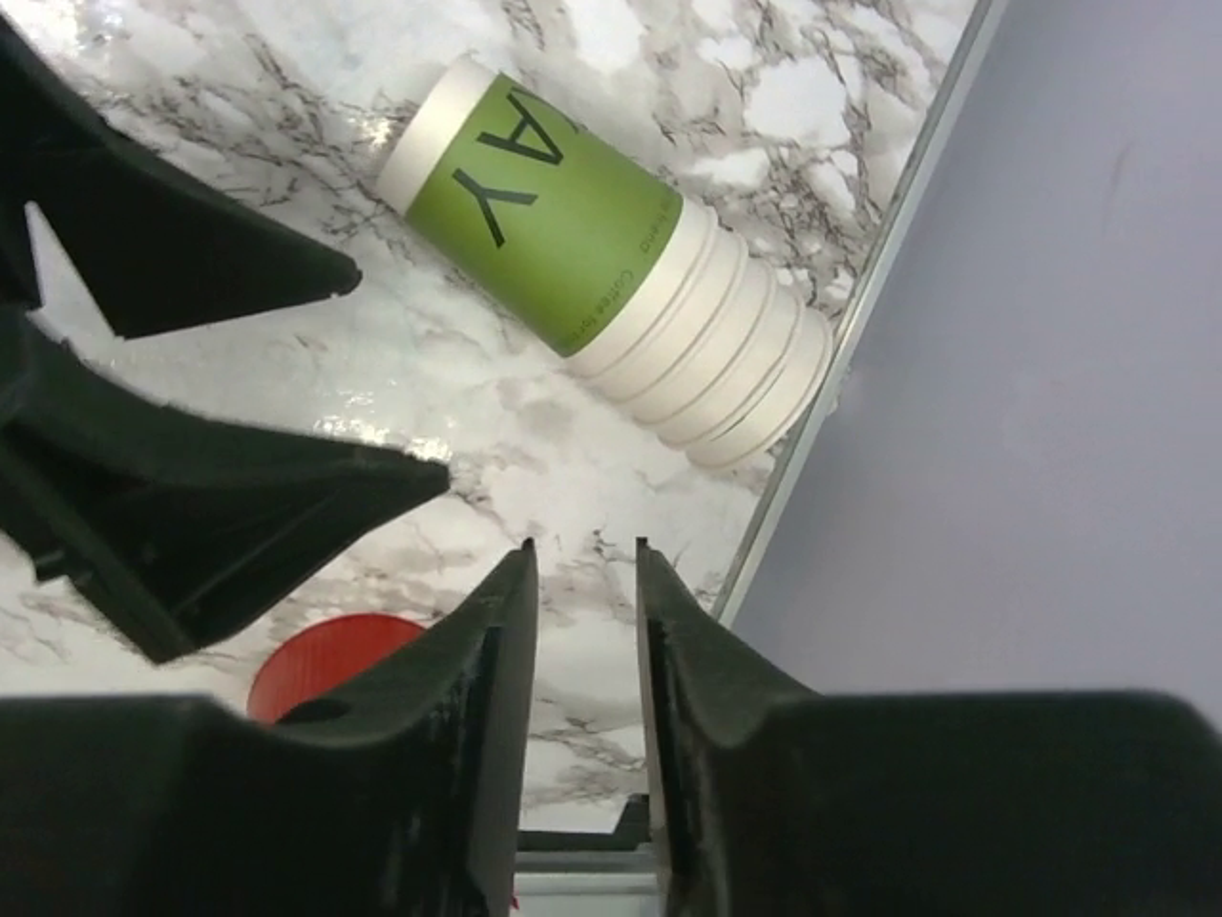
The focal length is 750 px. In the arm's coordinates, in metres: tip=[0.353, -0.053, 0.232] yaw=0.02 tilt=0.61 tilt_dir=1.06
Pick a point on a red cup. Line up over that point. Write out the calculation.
Red cup: at (333, 650)
Going straight down, the gripper lands at: (444, 353)
Offset right in the image ≈ -0.066 m
Offset up in the image ≈ -0.131 m
Image right, in the arm's axes = (cos(yaw), sin(yaw)) = (cos(0.02), sin(0.02)) = (1.000, 0.020)
Image up, in the arm's axes = (-sin(yaw), cos(yaw)) = (-0.020, 1.000)
Move = offset right × image right + offset up × image up = -0.066 × (1.000, 0.020) + (-0.131) × (-0.020, 1.000) = (-0.063, -0.132) m
Goal = tip + move = (0.353, -0.053) + (-0.063, -0.132) = (0.290, -0.185) m
Distance to move = √((-0.063)² + (-0.132)²) = 0.146 m
Lined up before the move (within 0.02 m)? 0.146 ≥ 0.02, so no
